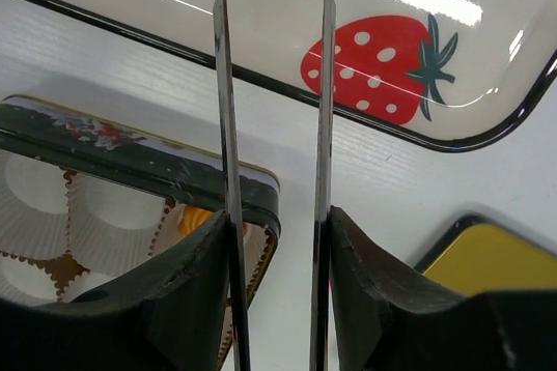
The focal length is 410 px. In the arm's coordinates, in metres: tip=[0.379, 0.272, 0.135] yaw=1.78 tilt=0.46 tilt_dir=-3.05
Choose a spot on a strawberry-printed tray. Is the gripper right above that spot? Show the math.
Strawberry-printed tray: at (464, 10)
Going straight down, the gripper lands at: (275, 126)
Gap right in the picture ≈ 0.101 m
Gap up in the picture ≈ 0.065 m
Picture right, in the arm's axes = (cos(yaw), sin(yaw)) = (cos(1.78), sin(1.78)) = (-0.208, 0.978)
Picture up, in the arm's axes = (-sin(yaw), cos(yaw)) = (-0.978, -0.208)
Move = gap right * picture right + gap up * picture up = 0.101 * (-0.208, 0.978) + 0.065 * (-0.978, -0.208) = (-0.085, 0.085) m
New position = tip + move = (0.379, 0.272) + (-0.085, 0.085) = (0.294, 0.357) m
Length of the move = sqrt((-0.085)^2 + 0.085^2) = 0.120 m
Lined up (within 0.02 m)? 0.120 >= 0.02, so no
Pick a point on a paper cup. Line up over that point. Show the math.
Paper cup: at (12, 193)
Going straight down, the gripper lands at: (275, 126)
Gap right in the picture ≈ -0.162 m
Gap up in the picture ≈ -0.037 m
Picture right, in the arm's axes = (cos(yaw), sin(yaw)) = (cos(1.78), sin(1.78)) = (-0.208, 0.978)
Picture up, in the arm's axes = (-sin(yaw), cos(yaw)) = (-0.978, -0.208)
Move = gap right * picture right + gap up * picture up = -0.162 * (-0.208, 0.978) + (-0.037) * (-0.978, -0.208) = (0.070, -0.151) m
New position = tip + move = (0.379, 0.272) + (0.070, -0.151) = (0.449, 0.121) m
Length of the move = sqrt(0.070^2 + (-0.151)^2) = 0.166 m
Lined up already (within 0.02 m)? 0.166 >= 0.02, so no
